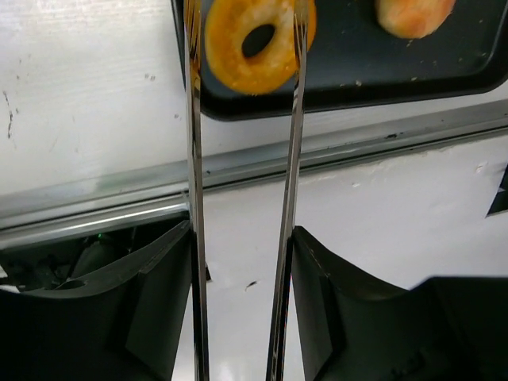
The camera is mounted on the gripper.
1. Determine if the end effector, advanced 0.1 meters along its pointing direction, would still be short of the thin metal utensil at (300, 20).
yep
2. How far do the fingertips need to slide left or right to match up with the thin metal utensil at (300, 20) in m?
0.041 meters to the right
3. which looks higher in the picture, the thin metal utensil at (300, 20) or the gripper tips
the thin metal utensil at (300, 20)
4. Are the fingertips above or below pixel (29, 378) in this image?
above
